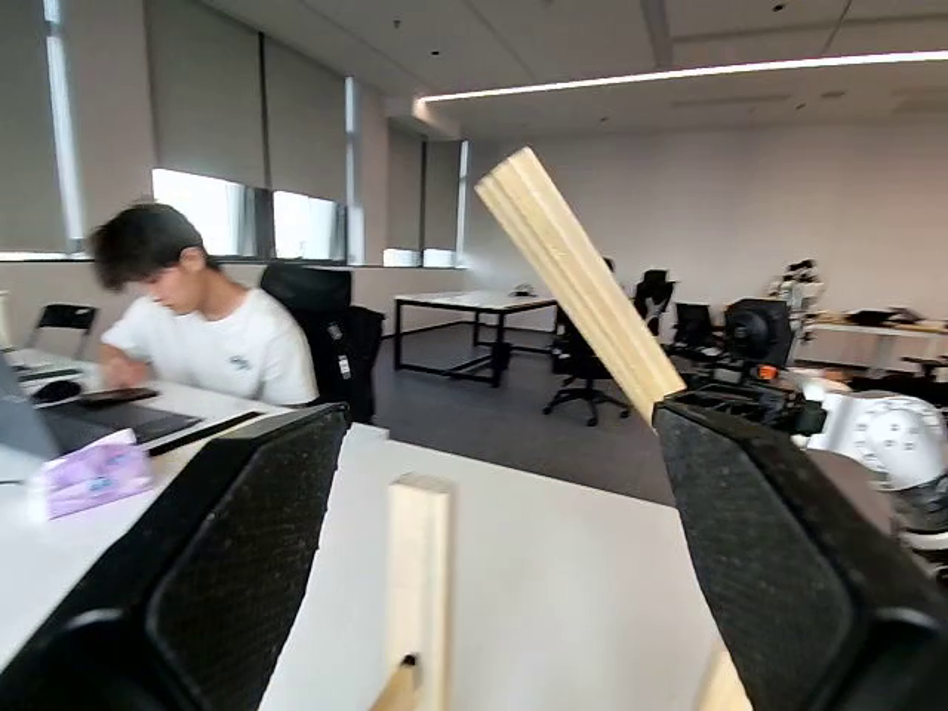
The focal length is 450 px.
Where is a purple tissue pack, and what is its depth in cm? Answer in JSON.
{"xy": [110, 470], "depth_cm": 59.7}
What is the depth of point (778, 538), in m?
0.06
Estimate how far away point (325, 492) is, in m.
0.09
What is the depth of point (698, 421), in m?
0.08
